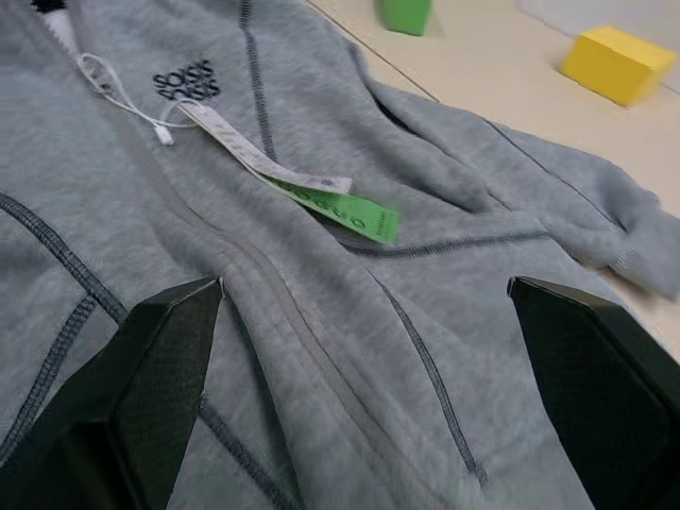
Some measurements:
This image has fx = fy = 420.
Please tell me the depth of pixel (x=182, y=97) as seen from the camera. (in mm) Approximately 227 mm.
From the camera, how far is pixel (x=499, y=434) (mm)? Approximately 163 mm.
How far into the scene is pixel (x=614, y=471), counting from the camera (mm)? Approximately 64 mm.
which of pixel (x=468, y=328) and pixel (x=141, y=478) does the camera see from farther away Pixel (x=468, y=328).
